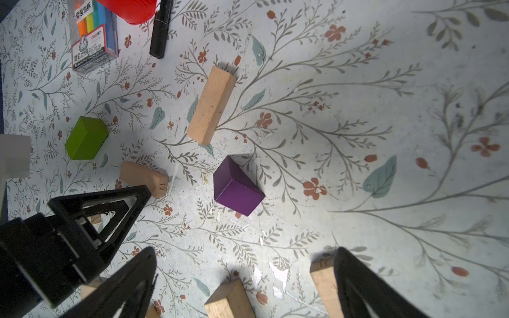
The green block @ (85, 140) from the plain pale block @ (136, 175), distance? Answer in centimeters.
11.1
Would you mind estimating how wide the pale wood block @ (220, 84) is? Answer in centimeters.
2.8
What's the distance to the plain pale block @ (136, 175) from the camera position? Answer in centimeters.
23.2
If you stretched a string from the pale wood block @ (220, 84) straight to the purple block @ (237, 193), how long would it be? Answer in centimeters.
10.4
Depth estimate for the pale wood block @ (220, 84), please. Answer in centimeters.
18.2
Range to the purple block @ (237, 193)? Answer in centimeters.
16.7
